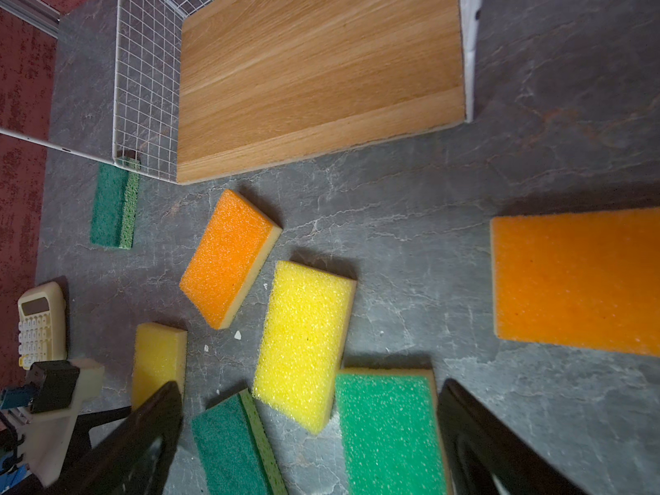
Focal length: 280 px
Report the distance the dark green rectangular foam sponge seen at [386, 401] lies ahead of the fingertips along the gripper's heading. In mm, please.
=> 63
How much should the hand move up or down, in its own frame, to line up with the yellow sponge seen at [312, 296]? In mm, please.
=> 50 down
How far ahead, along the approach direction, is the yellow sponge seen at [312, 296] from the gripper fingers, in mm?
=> 119
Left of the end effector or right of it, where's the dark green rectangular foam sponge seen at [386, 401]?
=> right
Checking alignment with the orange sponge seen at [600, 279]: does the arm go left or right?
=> right
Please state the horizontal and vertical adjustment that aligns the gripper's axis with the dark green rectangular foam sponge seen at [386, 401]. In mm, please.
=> 58 right, 93 down
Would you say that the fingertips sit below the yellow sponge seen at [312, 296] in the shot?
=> yes
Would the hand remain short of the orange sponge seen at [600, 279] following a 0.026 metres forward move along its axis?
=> yes
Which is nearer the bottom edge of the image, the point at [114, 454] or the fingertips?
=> the point at [114, 454]
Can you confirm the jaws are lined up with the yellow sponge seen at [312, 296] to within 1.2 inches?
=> no
